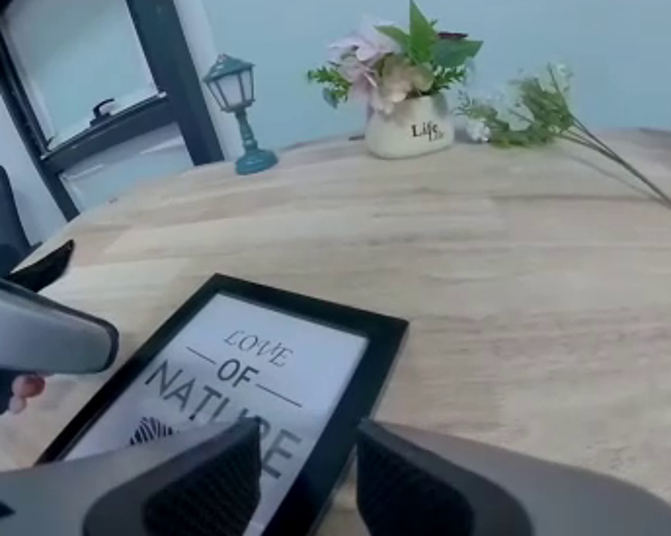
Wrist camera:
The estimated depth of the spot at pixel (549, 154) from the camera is 34.0 cm.
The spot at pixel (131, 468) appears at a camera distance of 4.9 cm.
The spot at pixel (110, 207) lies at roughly 51.9 cm from the camera.
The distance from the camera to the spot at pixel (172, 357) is 16.4 cm.
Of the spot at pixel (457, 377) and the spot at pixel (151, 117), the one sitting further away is the spot at pixel (151, 117).
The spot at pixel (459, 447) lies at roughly 8.1 cm from the camera.
